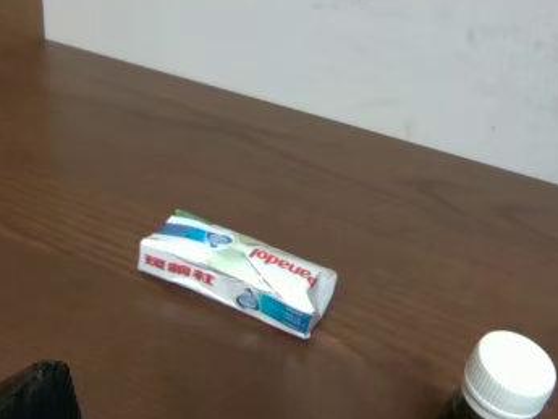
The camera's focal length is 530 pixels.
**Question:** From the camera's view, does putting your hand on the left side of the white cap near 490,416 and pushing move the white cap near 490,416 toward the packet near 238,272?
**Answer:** no

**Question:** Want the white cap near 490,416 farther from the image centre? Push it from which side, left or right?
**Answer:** left

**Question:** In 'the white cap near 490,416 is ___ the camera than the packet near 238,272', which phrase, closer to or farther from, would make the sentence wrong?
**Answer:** farther from

